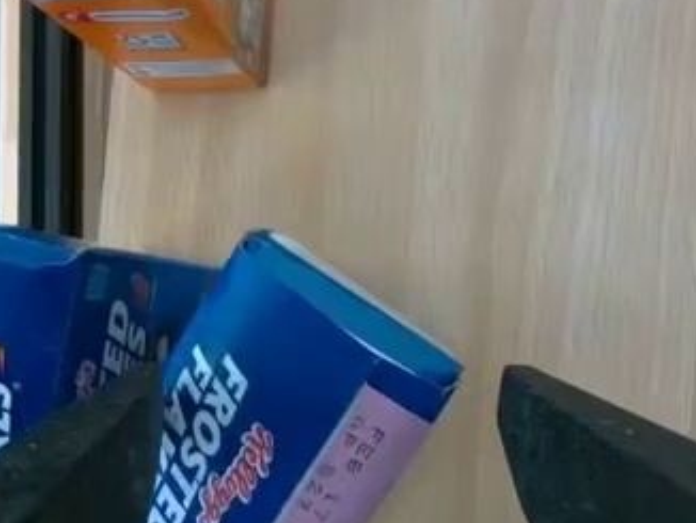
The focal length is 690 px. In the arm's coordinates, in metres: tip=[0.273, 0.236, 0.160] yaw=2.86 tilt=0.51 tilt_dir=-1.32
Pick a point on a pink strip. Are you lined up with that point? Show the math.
Pink strip: pixel (381, 434)
Going straight down, the gripper lands at: (334, 393)
Offset right in the image ≈ 0.009 m
Offset up in the image ≈ -0.005 m
Image right, in the arm's axes = (cos(yaw), sin(yaw)) = (cos(2.86), sin(2.86)) = (-0.961, 0.278)
Image up, in the arm's axes = (-sin(yaw), cos(yaw)) = (-0.278, -0.961)
Move = offset right × image right + offset up × image up = 0.009 × (-0.961, 0.278) + (-0.005) × (-0.278, -0.961) = (-0.007, 0.007) m
Target = tip + move = (0.273, 0.236) + (-0.007, 0.007) = (0.266, 0.243) m
Distance to move = √((-0.007)² + 0.007²) = 0.010 m
Lined up (within 0.02 m)? 0.010 < 0.02, so yes
